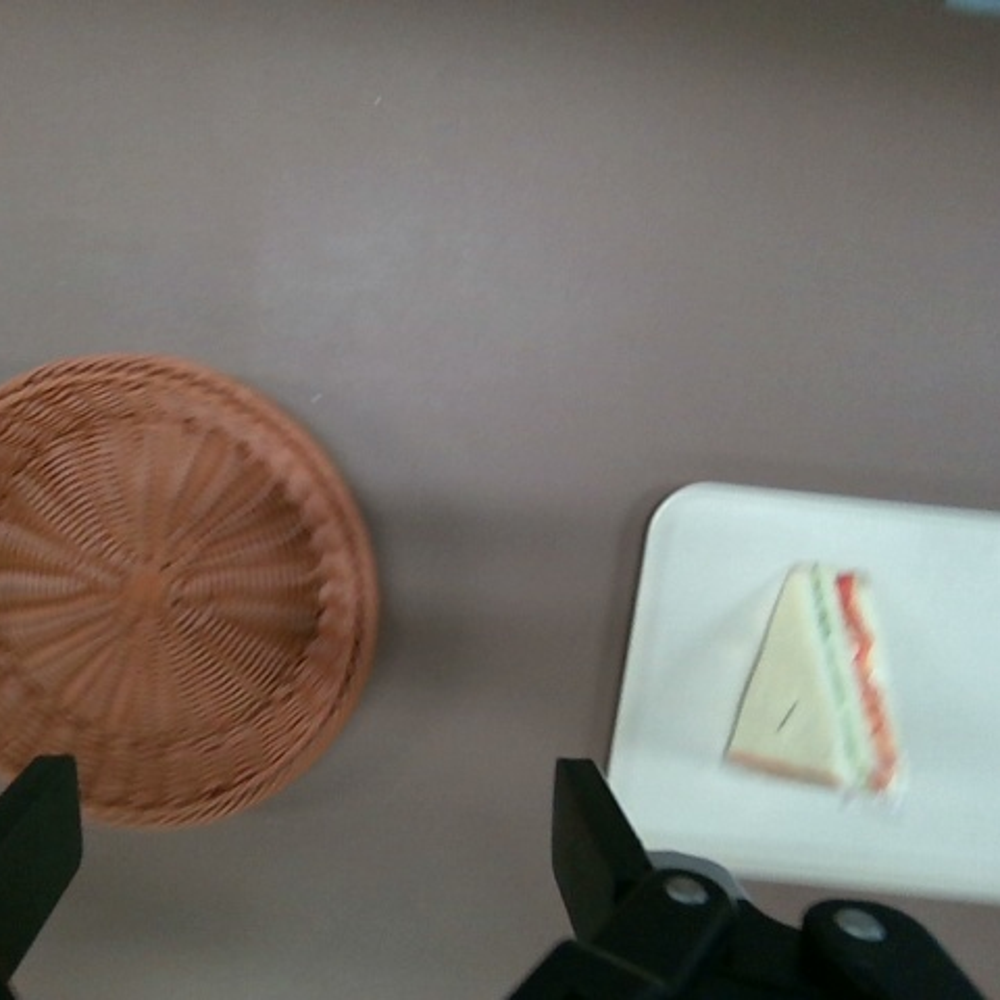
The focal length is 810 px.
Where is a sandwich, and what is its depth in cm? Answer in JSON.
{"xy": [817, 684], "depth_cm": 52.7}
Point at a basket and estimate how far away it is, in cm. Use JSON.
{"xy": [128, 586], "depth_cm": 52.7}
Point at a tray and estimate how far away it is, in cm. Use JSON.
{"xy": [711, 623], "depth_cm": 53.4}
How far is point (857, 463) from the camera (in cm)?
51.9
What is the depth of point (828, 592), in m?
0.529
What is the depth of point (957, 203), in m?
0.494
